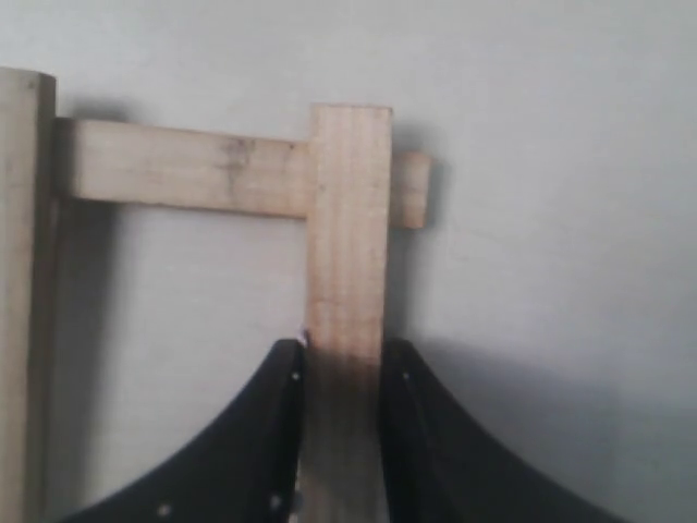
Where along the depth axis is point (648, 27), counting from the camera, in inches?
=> 4.8 inches
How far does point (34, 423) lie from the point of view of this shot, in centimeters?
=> 11.5 centimeters
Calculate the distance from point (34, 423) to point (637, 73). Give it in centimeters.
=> 15.2 centimeters
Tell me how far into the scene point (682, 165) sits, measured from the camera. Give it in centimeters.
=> 12.2 centimeters
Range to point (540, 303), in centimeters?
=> 12.4 centimeters
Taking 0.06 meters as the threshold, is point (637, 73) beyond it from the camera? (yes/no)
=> yes
